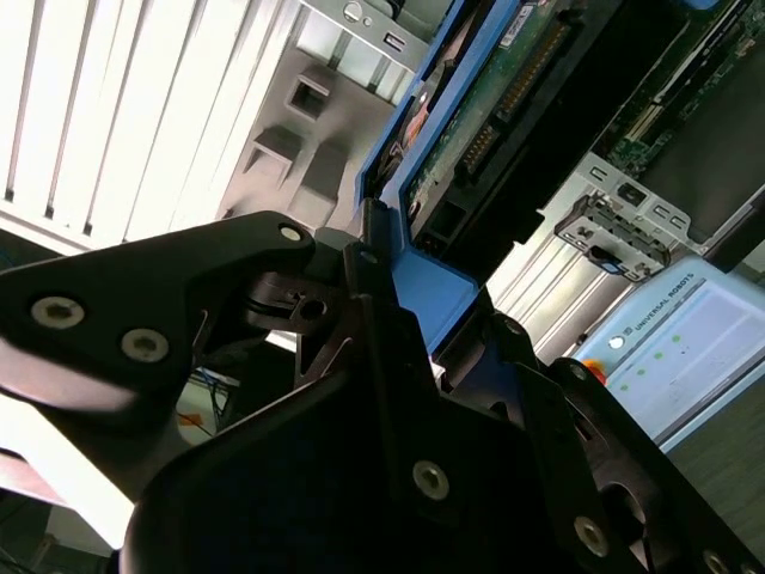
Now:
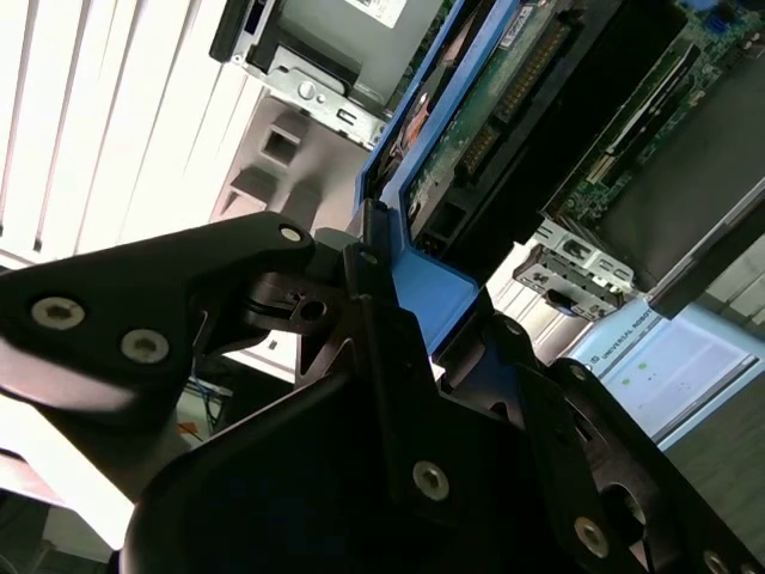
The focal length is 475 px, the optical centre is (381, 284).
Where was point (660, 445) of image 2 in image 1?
[686, 427]
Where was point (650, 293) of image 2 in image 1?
[706, 245]
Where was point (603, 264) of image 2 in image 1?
[658, 211]
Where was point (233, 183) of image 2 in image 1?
[257, 139]
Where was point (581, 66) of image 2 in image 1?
moved
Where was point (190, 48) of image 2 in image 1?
out of view
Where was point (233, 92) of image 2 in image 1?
[257, 45]
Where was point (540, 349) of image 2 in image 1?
[569, 323]
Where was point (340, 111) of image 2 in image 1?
[387, 36]
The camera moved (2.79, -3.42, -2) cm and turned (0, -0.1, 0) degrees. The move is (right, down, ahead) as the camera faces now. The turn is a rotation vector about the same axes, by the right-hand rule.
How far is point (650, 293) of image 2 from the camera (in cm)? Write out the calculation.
In image 1: (706, 245)
Lens distortion: small
Corrected for the turn = (706, 245) rotated by (0, 0.1, 0) degrees = (707, 245)
Parallax in x = 707 − 650 = 57 px
Pixels from centre = 707 − 381 = 326 px
Depth = (focal length × move right − pixels from centre × move ahead) / parallax = (475 × 2.79 − 326 × (-2)) / 57 = (1325.25 − (-652)) / 57 = 1977.25 / 57 = 34.7 cm
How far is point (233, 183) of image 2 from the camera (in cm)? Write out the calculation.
In image 1: (257, 139)
Lens distortion: small
Corrected for the turn = (257, 139) rotated by (0, 0.1, 0) degrees = (258, 139)
Parallax in y = 139 − 183 = -44 px
Pixels from centre = 139 − 284 = -145 px
Depth = (focal length × move down − pixels from centre × move ahead) / parallax = (475 × (-3.42) − (-145) × (-2)) / (-44) = (-1624.5 − 290) / (-44) = -1914.5 / (-44) = 43.5 cm
